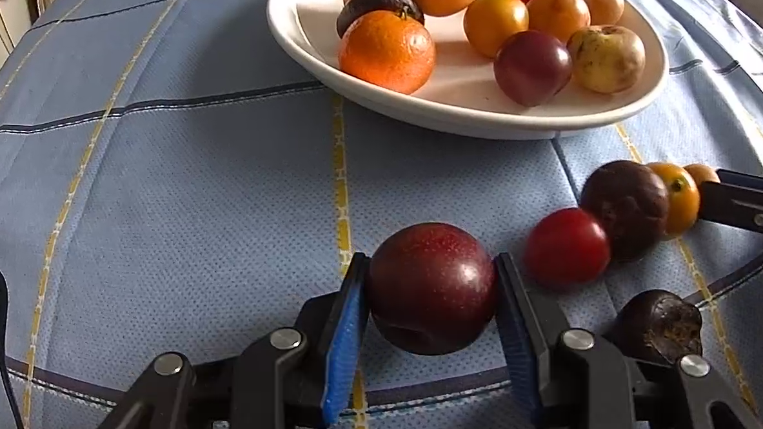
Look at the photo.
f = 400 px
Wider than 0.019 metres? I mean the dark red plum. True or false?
True.

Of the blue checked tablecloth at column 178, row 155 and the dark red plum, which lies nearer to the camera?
The dark red plum.

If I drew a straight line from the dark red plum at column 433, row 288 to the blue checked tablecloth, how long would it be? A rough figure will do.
0.15 metres.

